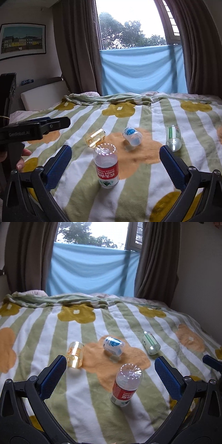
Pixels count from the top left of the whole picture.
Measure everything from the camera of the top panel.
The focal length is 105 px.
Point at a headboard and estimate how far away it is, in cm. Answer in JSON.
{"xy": [44, 95], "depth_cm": 95.5}
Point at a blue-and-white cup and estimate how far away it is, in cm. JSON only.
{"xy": [132, 136], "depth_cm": 38.8}
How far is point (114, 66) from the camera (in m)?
1.22
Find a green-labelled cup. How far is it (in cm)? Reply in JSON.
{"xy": [173, 137], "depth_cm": 31.5}
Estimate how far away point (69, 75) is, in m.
1.23
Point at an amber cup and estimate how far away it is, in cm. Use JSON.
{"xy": [95, 137], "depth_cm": 42.2}
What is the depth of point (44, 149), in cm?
42.9
